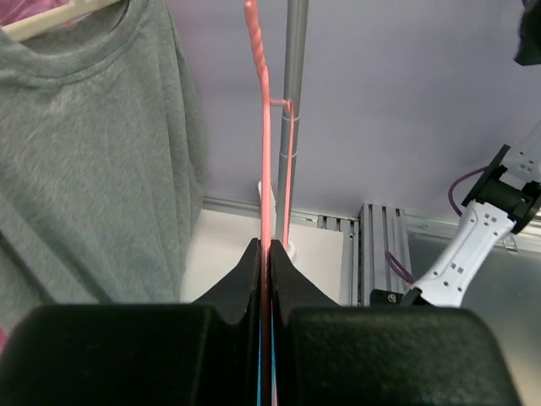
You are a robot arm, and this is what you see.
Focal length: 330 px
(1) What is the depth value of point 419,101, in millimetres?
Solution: 547 mm
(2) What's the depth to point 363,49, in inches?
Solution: 19.8 in
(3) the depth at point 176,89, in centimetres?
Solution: 47.2 cm
